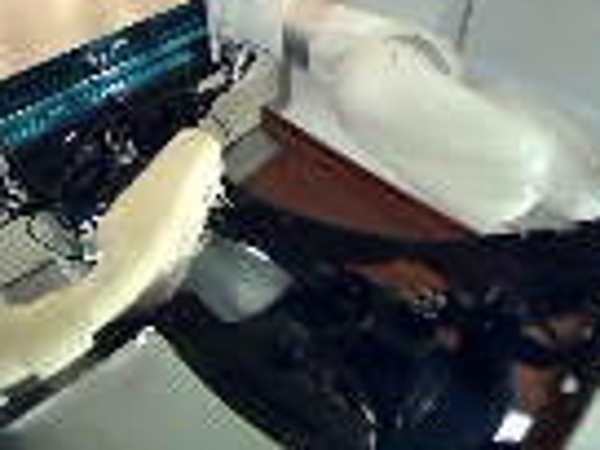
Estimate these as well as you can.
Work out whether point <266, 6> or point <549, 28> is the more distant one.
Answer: Point <549, 28>
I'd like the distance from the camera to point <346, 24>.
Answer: 314 mm
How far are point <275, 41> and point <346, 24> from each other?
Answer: 99 mm
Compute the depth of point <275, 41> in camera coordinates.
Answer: 368 mm
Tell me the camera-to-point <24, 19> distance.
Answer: 193 mm
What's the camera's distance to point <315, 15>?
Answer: 330 mm
